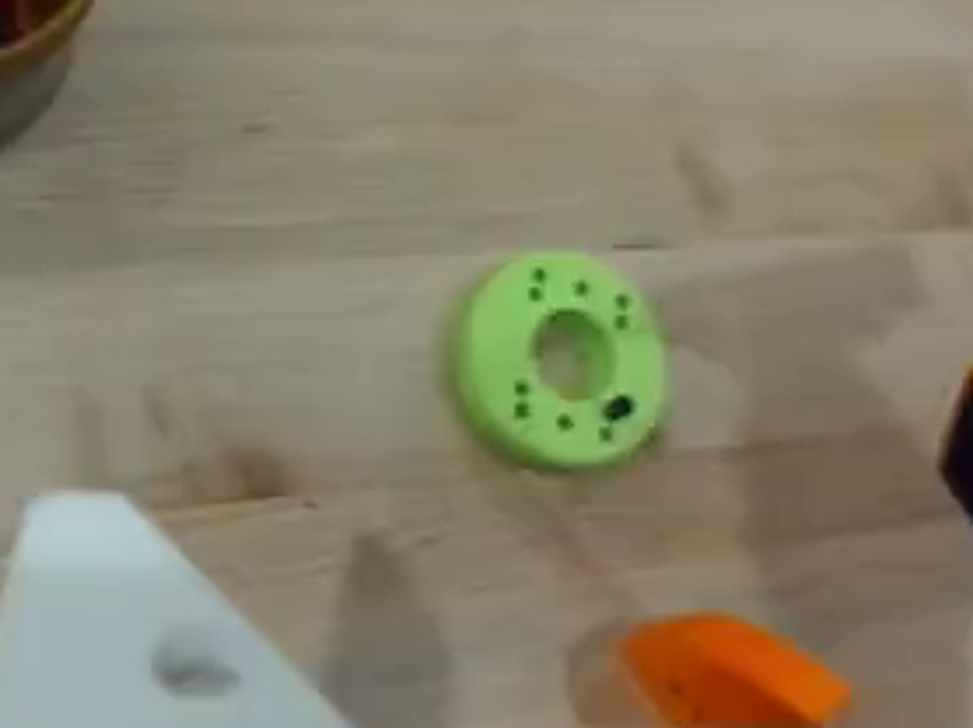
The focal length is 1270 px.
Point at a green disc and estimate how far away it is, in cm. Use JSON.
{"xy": [558, 306], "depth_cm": 51.1}
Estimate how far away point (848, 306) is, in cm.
59.0
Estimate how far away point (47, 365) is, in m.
0.45
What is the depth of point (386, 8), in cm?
54.4
